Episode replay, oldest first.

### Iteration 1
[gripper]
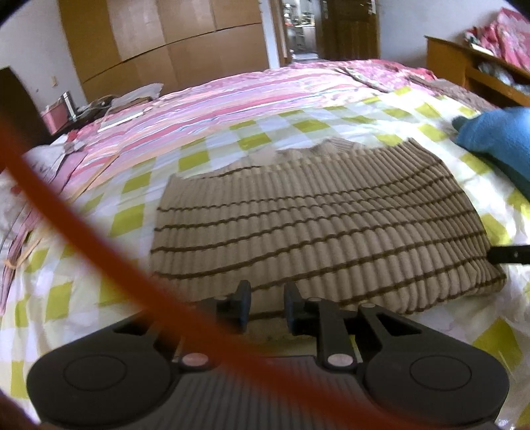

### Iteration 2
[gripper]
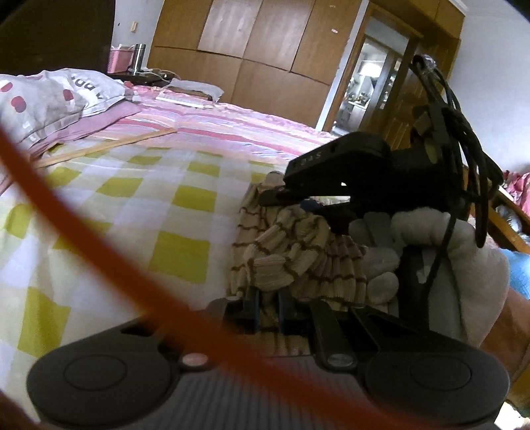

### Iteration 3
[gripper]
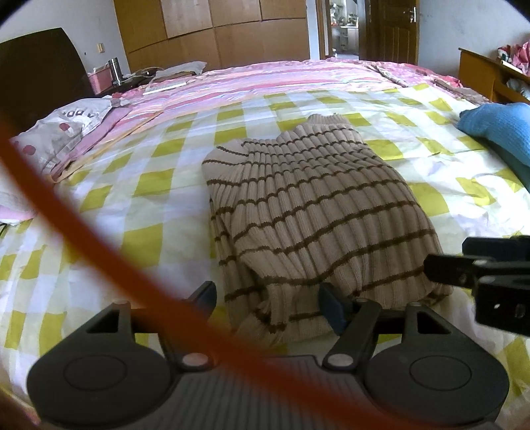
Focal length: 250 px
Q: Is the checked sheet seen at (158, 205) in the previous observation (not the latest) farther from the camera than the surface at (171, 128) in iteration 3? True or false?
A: False
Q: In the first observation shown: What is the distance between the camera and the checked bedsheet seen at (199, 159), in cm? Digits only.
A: 41.0
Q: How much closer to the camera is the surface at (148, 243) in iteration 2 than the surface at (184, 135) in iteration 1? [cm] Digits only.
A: 30.3
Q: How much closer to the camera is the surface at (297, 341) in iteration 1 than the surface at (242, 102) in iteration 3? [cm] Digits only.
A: 37.4
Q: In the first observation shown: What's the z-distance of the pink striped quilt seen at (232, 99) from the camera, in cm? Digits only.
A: 67.8
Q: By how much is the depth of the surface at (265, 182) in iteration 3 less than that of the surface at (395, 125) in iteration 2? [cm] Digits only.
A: 233.6
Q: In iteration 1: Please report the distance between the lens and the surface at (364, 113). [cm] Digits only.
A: 47.0
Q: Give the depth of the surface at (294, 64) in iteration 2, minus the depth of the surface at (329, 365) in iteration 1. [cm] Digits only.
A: 175.0
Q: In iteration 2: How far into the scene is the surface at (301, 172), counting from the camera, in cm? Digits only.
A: 19.0
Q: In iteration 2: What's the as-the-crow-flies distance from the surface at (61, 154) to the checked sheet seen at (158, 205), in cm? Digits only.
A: 25.7
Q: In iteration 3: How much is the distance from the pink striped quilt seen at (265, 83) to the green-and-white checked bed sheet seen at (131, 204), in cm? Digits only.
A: 61.9
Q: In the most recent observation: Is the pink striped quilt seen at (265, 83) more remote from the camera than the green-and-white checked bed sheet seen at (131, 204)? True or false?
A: True
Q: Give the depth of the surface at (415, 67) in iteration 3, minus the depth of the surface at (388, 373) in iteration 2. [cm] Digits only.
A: 92.4
